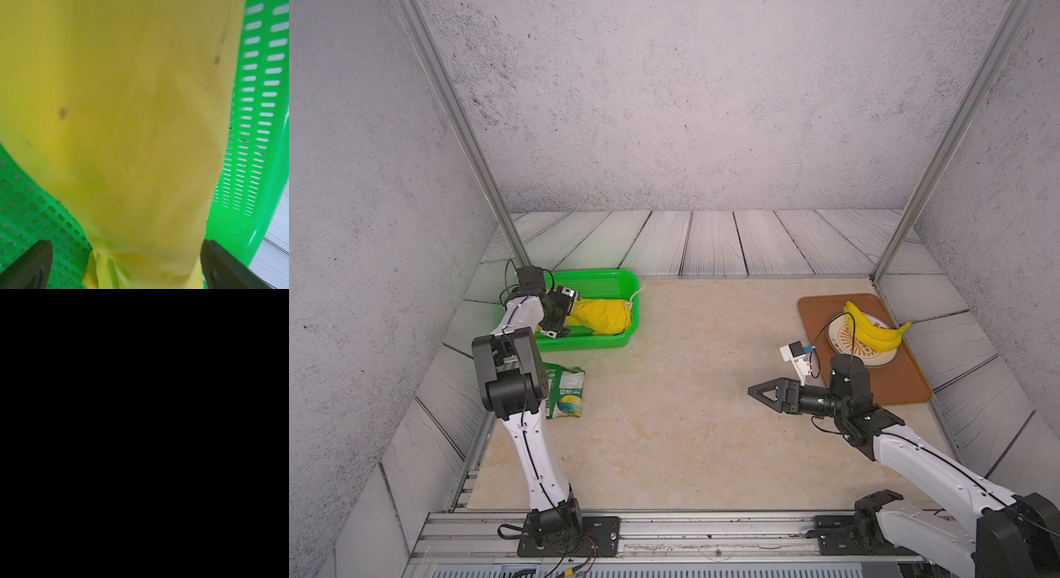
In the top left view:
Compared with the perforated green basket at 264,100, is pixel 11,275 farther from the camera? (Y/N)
N
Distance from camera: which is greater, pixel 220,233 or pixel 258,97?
pixel 220,233
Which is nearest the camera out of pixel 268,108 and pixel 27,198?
pixel 27,198
